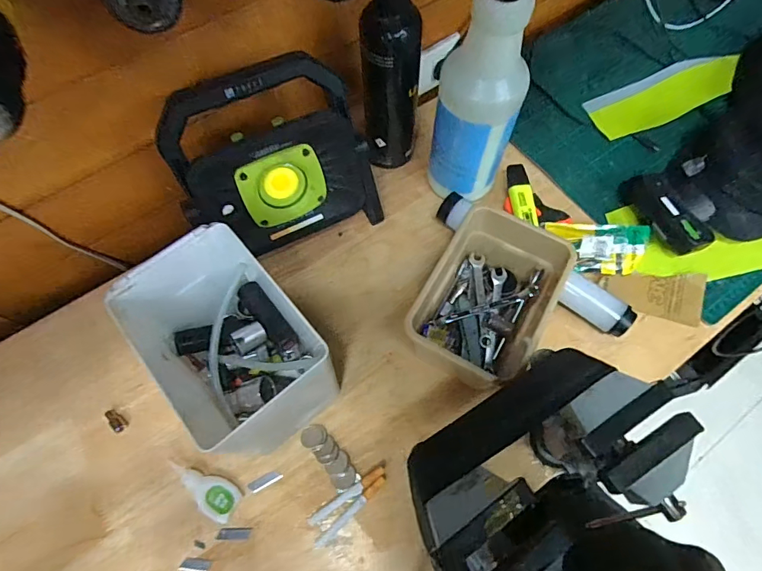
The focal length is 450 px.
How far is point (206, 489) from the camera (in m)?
0.422
